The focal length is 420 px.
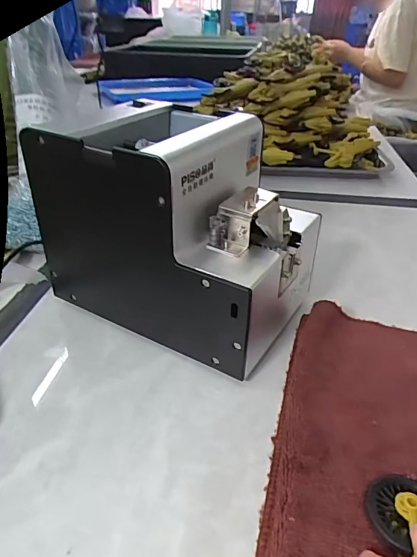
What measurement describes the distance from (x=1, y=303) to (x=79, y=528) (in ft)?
0.736

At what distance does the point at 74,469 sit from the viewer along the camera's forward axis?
0.239 meters

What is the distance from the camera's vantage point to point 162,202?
0.248m

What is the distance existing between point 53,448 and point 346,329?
0.213m

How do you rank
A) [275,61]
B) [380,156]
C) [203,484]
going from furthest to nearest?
[275,61] > [380,156] > [203,484]

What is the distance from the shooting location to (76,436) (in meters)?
0.258

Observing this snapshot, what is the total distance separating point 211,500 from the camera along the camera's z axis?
0.223 meters

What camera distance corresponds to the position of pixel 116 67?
1.321 metres

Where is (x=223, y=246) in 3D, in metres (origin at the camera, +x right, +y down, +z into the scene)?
(0.010, -0.021, 0.283)

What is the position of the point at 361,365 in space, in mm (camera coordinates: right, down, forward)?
(104, 59, 289)

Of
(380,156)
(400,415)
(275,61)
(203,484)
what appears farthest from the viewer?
(275,61)

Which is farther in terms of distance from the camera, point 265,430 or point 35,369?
point 35,369

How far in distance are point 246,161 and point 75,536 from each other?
25.6 cm

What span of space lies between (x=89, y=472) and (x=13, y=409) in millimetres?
73

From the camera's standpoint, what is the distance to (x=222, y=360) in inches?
11.23

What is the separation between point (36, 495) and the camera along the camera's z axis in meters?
0.225

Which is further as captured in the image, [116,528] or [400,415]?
[400,415]

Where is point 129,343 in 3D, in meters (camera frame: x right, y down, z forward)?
(-0.059, 0.049, 0.320)

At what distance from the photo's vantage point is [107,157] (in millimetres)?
257

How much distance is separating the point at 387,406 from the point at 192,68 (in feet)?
4.005

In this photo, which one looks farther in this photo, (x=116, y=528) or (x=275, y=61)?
(x=275, y=61)

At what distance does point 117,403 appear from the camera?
0.915 ft
